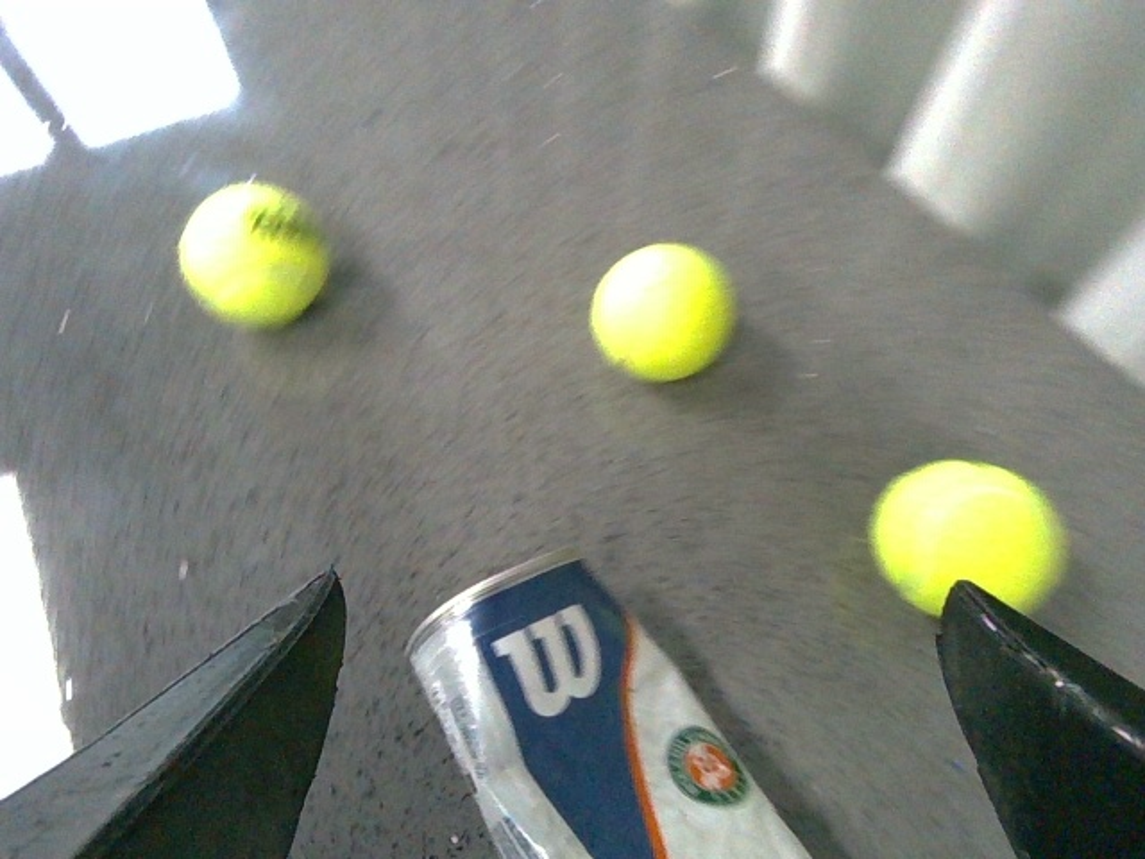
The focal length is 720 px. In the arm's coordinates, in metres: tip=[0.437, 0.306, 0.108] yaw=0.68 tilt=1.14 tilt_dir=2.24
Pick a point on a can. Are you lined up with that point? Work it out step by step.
Can: pixel (585, 743)
Spot straight below the gripper: (587, 778)
Gap right in the image ~ 0.000 m
Gap up in the image ~ 0.011 m
Image right, in the arm's axes = (cos(yaw), sin(yaw)) = (cos(0.68), sin(0.68)) = (0.778, 0.629)
Image up, in the arm's axes = (-sin(yaw), cos(yaw)) = (-0.629, 0.778)
Move = gap right * image right + gap up * image up = 0.000 * (0.778, 0.629) + 0.011 * (-0.629, 0.778) = (-0.007, 0.009) m
Target = tip + move = (0.437, 0.306) + (-0.007, 0.009) = (0.430, 0.315) m
Distance to move = sqrt((-0.007)**2 + 0.009**2) = 0.011 m
Lined up (within 0.02 m)? 0.011 < 0.02, so yes
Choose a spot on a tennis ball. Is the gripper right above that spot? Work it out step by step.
Tennis ball: pixel (666, 299)
Spot straight below the gripper: (587, 778)
Gap right in the image ~ 0.036 m
Gap up in the image ~ 0.202 m
Image right, in the arm's axes = (cos(yaw), sin(yaw)) = (cos(0.68), sin(0.68)) = (0.778, 0.629)
Image up, in the arm's axes = (-sin(yaw), cos(yaw)) = (-0.629, 0.778)
Move = gap right * image right + gap up * image up = 0.036 * (0.778, 0.629) + 0.202 * (-0.629, 0.778) = (-0.099, 0.180) m
Target = tip + move = (0.437, 0.306) + (-0.099, 0.180) = (0.338, 0.486) m
Distance to move = sqrt((-0.099)**2 + 0.180**2) = 0.205 m
Lined up (within 0.02 m)? 0.205 >= 0.02, so no
